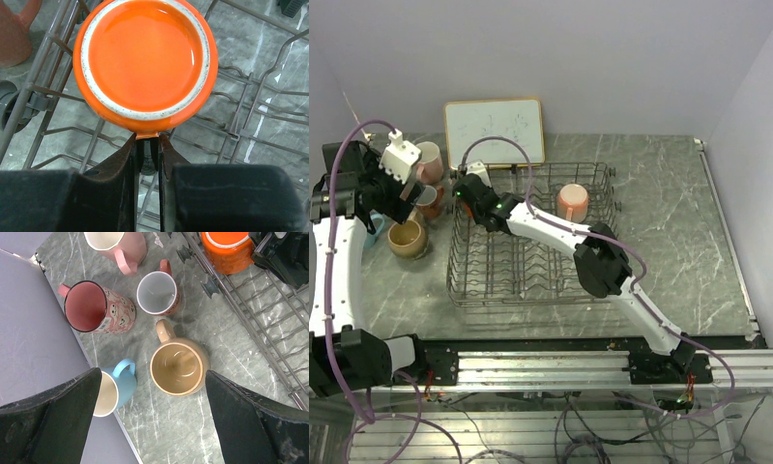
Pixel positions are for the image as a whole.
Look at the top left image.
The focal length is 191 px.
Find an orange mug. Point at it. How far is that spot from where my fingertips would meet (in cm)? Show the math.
Where the fingertips would meet: pixel (154, 136), depth ≈ 14.9 cm
Orange mug: pixel (145, 58), depth ≈ 10.9 cm
Ahead = object depth − fingertip depth = 10.9 − 14.9 = -4.0 cm
Right of the fingertips ≈ -0.4 cm
Down from the fingertips ≈ -4.9 cm
Straight-line distance = √(ahead² + right² + down²) = √((-4.0)² + (-0.4)² + (-4.9)²) = 6.3 cm
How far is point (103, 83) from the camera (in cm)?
10.4
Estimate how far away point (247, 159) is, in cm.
20.5
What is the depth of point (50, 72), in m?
0.11
